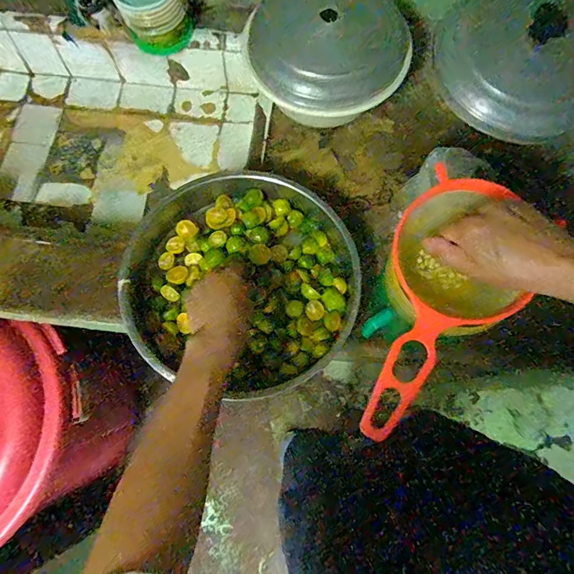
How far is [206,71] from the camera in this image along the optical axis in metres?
0.842

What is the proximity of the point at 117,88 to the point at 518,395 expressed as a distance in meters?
0.895

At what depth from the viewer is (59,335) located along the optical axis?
0.849 metres

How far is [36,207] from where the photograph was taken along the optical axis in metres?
0.768

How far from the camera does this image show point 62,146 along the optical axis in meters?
0.825

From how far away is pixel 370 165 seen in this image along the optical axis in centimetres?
66.6

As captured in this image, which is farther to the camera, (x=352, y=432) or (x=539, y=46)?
(x=539, y=46)

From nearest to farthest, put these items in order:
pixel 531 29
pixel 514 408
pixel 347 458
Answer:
pixel 514 408, pixel 347 458, pixel 531 29

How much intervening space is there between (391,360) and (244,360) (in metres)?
0.178

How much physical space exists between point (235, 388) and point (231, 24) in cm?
67.1

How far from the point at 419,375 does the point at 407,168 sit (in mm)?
377

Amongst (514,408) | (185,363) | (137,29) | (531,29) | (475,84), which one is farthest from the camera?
(137,29)

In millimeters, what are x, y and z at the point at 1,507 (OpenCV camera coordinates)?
(-518, 399, 734)

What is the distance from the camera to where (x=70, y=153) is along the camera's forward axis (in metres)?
0.821

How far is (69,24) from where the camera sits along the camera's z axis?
30.50 inches

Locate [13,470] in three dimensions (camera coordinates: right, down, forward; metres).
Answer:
(-0.512, 0.343, 0.757)

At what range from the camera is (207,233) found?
24.47 inches

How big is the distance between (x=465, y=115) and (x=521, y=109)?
7.2 centimetres

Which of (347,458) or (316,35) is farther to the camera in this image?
(316,35)

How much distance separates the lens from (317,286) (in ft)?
1.967

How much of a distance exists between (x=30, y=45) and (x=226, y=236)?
1.997 ft

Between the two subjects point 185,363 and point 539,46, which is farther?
point 539,46

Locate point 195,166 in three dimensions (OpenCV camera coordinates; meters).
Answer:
(-0.180, -0.236, 0.795)
